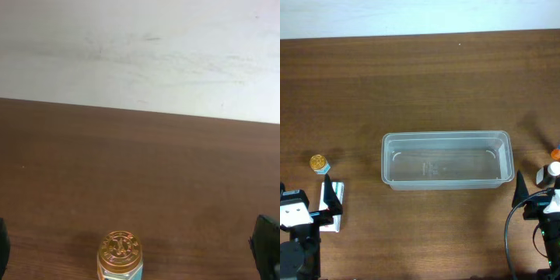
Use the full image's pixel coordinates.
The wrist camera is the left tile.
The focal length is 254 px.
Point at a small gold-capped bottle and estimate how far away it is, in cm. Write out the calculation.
Position in the image: (118, 255)
Edge pixels: (97, 255), (142, 255)
Size in the image = 142 − 97 = 45 px
Actual size ≈ 4.0 cm
Distance from the camera = focal length × actual size / size in the image = 254 × 4.0 / 45 = 22.6 cm
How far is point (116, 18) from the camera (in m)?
0.548
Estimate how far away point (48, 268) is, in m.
0.258
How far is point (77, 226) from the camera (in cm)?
30.8
